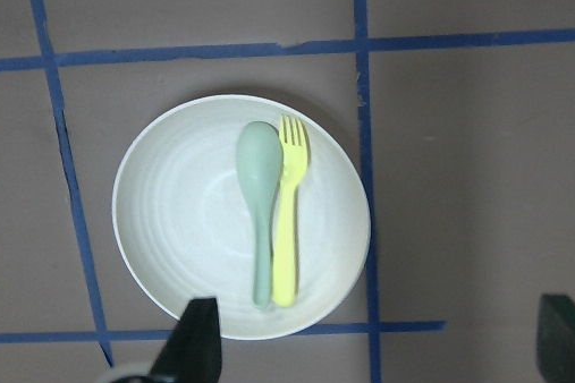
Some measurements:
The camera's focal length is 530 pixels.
Measured across, the plate at (183, 226) comes to 20.1 centimetres.
Taking depth into account, the plate at (183, 226) and the fork at (293, 137) are 12.1 centimetres apart.
